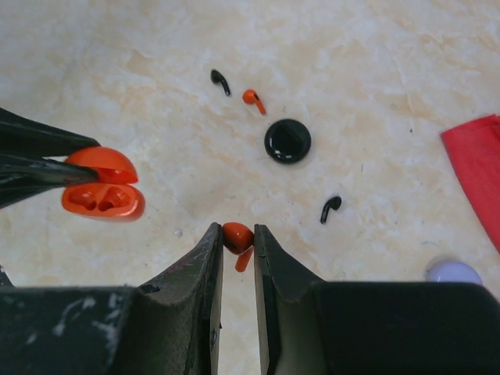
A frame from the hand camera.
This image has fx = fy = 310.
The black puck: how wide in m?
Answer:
0.048 metres
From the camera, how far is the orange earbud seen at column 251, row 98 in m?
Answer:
0.333 metres
